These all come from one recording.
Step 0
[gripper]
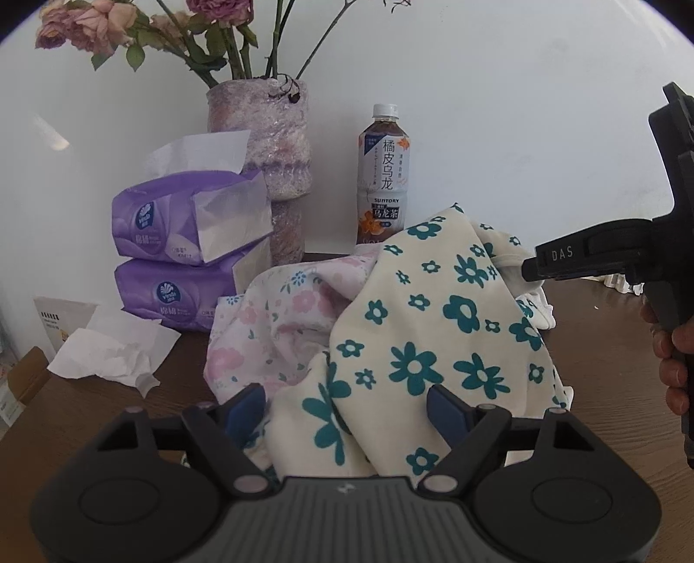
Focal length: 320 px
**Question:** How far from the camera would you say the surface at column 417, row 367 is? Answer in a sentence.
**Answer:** The surface at column 417, row 367 has a depth from the camera of 6.7 inches.

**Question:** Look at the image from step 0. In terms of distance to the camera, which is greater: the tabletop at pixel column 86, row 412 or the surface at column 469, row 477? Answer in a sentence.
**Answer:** Measured from the camera, the farther of the tabletop at pixel column 86, row 412 and the surface at column 469, row 477 is the tabletop at pixel column 86, row 412.

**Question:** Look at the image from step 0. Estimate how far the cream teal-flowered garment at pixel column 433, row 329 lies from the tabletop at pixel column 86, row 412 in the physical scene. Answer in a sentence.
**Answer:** The tabletop at pixel column 86, row 412 and the cream teal-flowered garment at pixel column 433, row 329 sit about 10.6 inches from each other.

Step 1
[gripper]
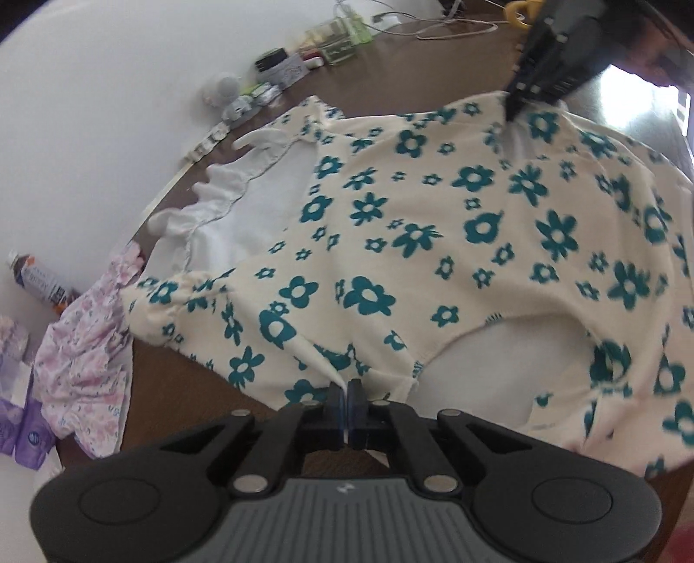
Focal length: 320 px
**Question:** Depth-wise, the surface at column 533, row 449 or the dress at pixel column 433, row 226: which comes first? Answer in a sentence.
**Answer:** From the camera's viewpoint, the closer of the surface at column 533, row 449 and the dress at pixel column 433, row 226 is the surface at column 533, row 449.

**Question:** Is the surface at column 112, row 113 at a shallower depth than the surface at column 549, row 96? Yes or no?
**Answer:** No.

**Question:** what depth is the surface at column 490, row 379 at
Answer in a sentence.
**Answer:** From the lens, the surface at column 490, row 379 is about 5.5 inches away.

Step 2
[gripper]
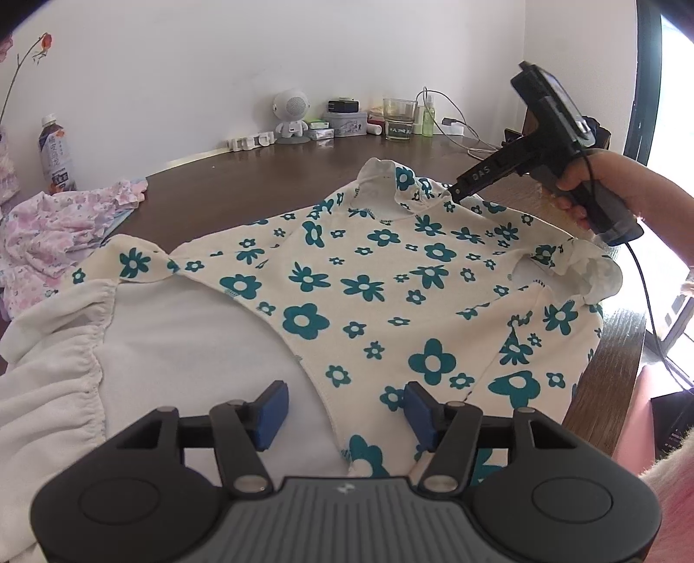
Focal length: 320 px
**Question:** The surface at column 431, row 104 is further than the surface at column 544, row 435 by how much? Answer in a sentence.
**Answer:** Seen from the camera, the surface at column 431, row 104 lies further off than the surface at column 544, row 435 by about 26.5 inches.

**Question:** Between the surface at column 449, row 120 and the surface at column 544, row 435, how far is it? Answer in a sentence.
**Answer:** The distance separating the surface at column 544, row 435 and the surface at column 449, row 120 is roughly 41.8 inches.

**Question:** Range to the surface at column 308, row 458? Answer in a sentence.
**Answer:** The surface at column 308, row 458 appears at a camera distance of 5.5 inches.

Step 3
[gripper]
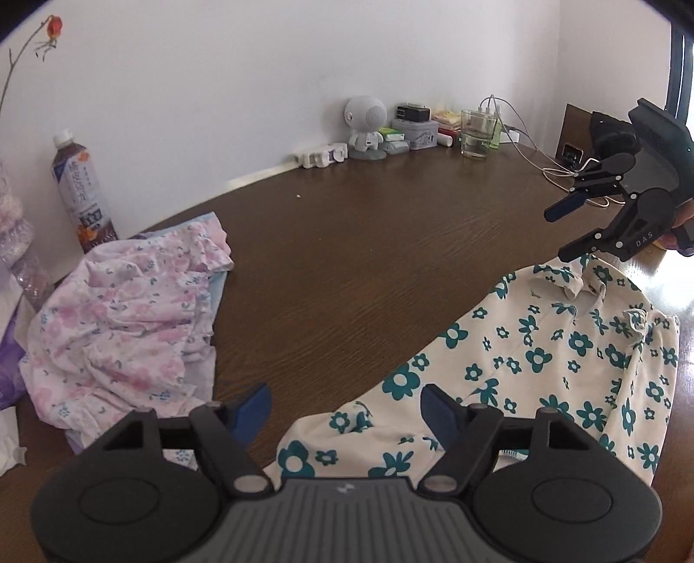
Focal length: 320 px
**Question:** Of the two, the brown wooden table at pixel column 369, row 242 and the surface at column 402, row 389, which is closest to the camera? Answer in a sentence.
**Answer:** Measured from the camera, the closer of the brown wooden table at pixel column 369, row 242 and the surface at column 402, row 389 is the surface at column 402, row 389.

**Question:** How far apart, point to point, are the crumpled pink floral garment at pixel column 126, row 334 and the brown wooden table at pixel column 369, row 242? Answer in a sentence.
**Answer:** Measured in 3D, the distance from the crumpled pink floral garment at pixel column 126, row 334 to the brown wooden table at pixel column 369, row 242 is 11.1 inches.

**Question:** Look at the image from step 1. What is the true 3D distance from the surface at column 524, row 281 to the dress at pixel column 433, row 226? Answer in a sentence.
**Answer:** The dress at pixel column 433, row 226 lies at a distance from the surface at column 524, row 281 of about 2.6 inches.

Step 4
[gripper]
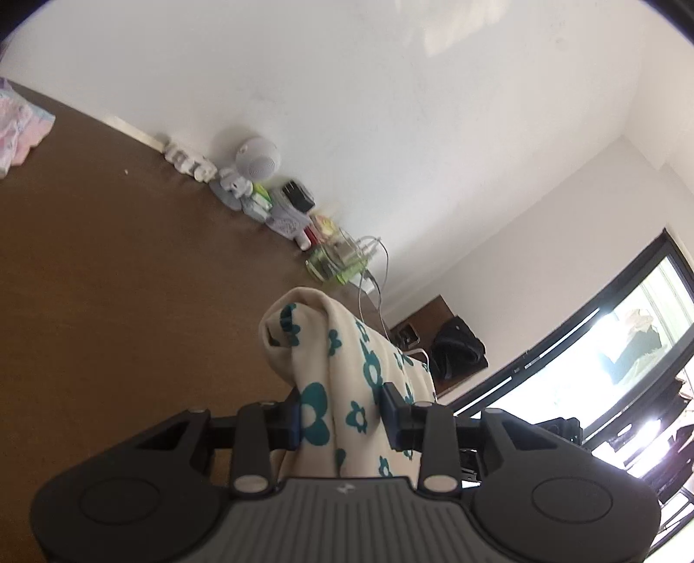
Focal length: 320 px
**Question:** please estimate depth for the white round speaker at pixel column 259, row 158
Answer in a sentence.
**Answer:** Relative to the camera, the white round speaker at pixel column 259, row 158 sits at a depth of 19.6 inches.

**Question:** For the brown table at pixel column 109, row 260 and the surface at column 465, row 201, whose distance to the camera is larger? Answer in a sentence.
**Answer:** Between the brown table at pixel column 109, row 260 and the surface at column 465, row 201, the object deeper in the scene is the surface at column 465, row 201.

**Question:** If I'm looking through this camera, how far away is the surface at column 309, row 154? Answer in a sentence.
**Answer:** The surface at column 309, row 154 has a depth from the camera of 24.5 inches.

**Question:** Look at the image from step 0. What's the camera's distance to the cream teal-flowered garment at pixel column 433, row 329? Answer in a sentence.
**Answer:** The depth of the cream teal-flowered garment at pixel column 433, row 329 is 7.3 inches.

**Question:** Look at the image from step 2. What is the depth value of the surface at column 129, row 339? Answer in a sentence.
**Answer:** The camera sees the surface at column 129, row 339 at a depth of 7.3 inches.

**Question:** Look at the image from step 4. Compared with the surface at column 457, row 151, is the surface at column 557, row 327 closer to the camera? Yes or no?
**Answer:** No.

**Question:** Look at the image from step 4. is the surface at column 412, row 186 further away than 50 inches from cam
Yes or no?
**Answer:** No.

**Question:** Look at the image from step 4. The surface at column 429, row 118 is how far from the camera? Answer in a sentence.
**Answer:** The distance from the camera to the surface at column 429, row 118 is 26.7 inches.

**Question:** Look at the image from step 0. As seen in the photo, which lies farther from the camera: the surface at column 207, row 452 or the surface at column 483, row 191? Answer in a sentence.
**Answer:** Looking at the surface at column 207, row 452 and the surface at column 483, row 191, the one further back is the surface at column 483, row 191.

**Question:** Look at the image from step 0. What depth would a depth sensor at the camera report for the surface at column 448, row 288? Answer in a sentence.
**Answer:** The camera sees the surface at column 448, row 288 at a depth of 8.3 inches.

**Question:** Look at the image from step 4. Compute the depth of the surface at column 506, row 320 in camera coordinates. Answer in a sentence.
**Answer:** The distance from the camera to the surface at column 506, row 320 is 59.2 inches.

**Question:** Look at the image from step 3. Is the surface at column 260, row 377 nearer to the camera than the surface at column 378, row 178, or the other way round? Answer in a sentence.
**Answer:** Comparing the surface at column 378, row 178 and the surface at column 260, row 377, the smaller distance from the camera belongs to the surface at column 260, row 377.

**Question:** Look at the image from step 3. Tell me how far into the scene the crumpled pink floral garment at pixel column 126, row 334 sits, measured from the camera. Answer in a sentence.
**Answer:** The crumpled pink floral garment at pixel column 126, row 334 appears at a camera distance of 8.8 inches.

